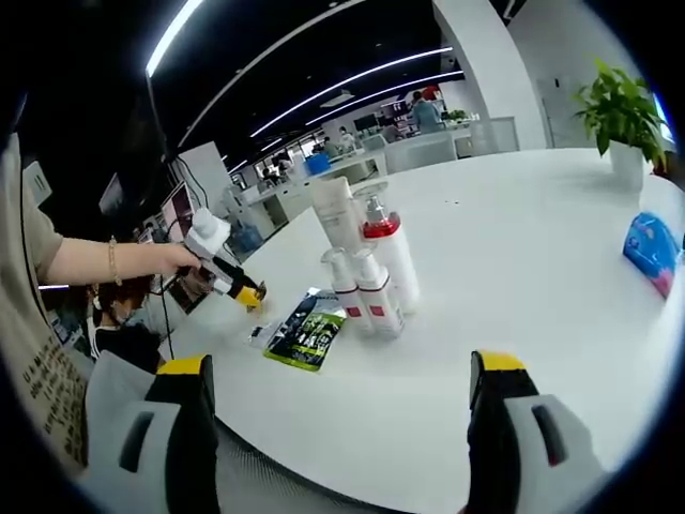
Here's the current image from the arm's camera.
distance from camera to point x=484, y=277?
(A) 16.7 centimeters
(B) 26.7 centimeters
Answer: (B)
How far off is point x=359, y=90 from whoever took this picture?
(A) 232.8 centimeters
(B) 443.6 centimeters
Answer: (B)
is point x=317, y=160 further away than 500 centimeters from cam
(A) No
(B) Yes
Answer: (A)
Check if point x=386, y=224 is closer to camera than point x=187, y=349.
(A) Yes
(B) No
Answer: (A)
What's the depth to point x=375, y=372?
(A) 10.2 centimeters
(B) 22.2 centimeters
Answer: (B)
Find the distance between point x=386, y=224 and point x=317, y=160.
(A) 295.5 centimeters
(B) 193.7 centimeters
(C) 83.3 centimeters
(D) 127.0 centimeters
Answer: (A)
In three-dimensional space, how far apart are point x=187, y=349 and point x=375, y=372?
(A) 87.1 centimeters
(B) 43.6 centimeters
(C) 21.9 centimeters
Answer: (B)
